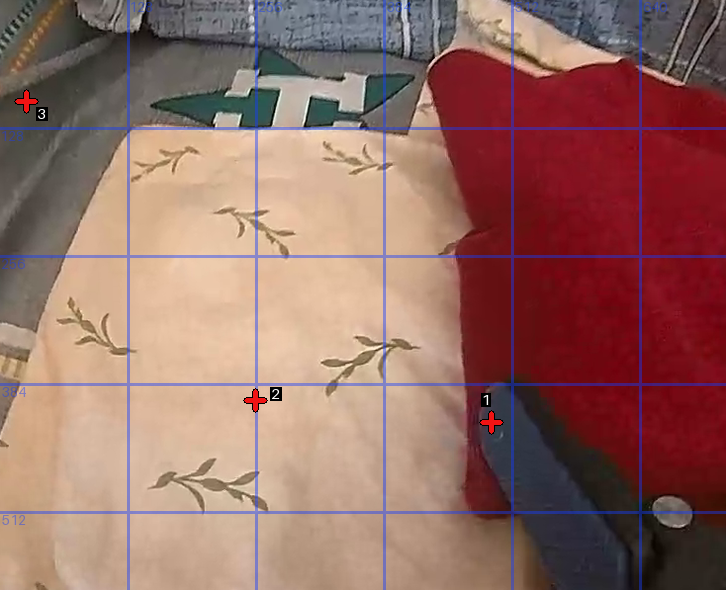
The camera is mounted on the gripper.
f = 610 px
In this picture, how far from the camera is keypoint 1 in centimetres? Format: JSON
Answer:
{"answer_cm": 10.9}
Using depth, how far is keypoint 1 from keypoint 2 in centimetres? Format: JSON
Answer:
{"answer_cm": 6.0}
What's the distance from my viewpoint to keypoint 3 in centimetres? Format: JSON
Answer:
{"answer_cm": 17.4}
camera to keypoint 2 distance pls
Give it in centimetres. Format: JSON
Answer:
{"answer_cm": 14.2}
